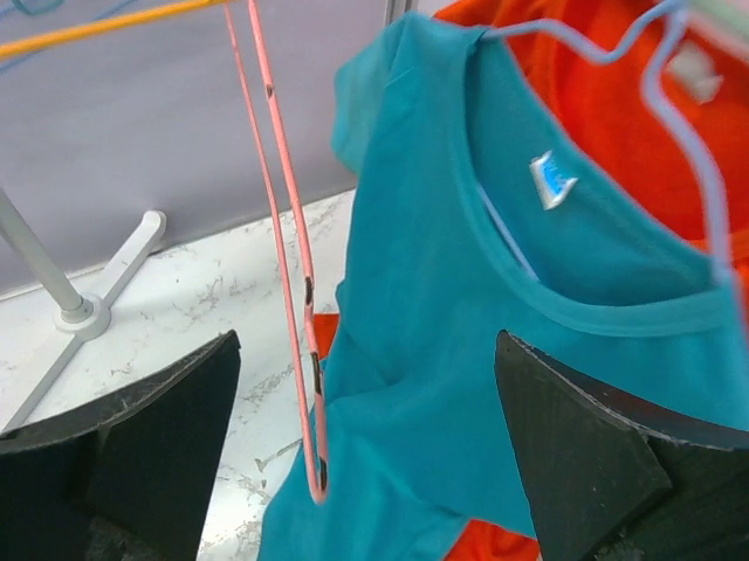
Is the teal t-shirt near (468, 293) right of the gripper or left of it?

Right.

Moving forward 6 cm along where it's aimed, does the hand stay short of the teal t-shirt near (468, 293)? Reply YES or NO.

YES.

